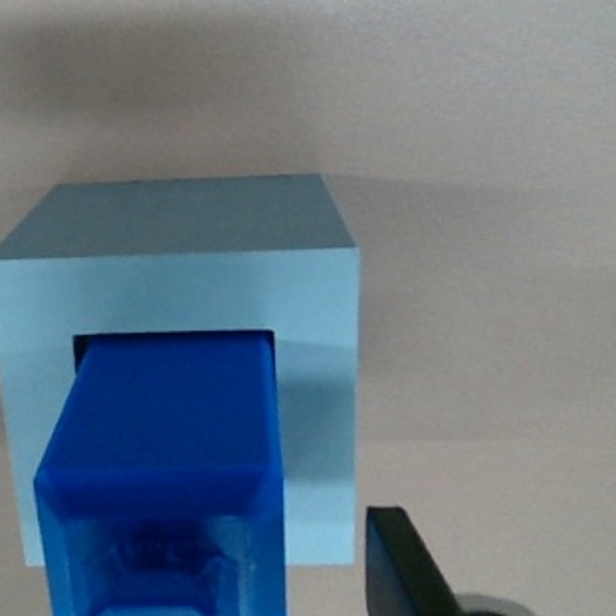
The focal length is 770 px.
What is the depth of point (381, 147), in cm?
25.2
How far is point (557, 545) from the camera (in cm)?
29.6
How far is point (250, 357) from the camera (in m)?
0.180
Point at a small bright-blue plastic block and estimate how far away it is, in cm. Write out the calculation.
Position in the image: (159, 490)
Edges: (39, 520), (281, 512)
Apparent span = √((281 − 39)² + (520 − 512)²) = 242 px
Actual span ≈ 4.4 cm
Depth = focal length × actual span / apparent span = 770 × 4.4 / 242 = 14.0 cm
